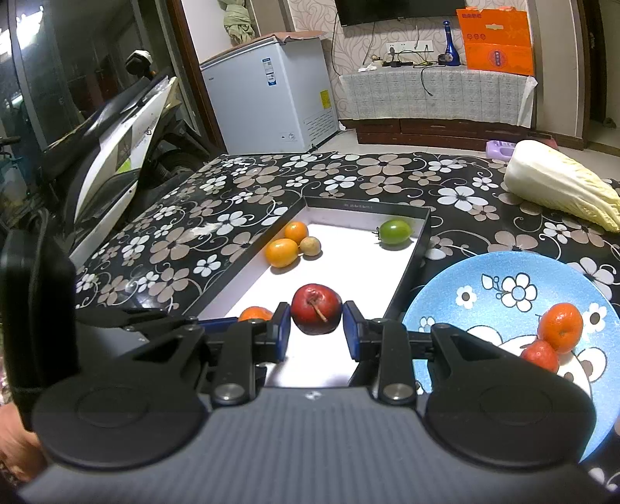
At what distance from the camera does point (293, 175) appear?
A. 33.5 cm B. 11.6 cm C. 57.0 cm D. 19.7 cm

C

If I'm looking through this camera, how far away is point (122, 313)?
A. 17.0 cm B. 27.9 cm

A

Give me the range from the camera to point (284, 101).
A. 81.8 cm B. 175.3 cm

B

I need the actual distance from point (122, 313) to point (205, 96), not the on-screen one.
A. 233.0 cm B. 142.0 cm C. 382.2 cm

A

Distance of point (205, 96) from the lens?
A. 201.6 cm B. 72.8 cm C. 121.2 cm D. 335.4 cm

A

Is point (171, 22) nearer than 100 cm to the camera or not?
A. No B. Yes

A

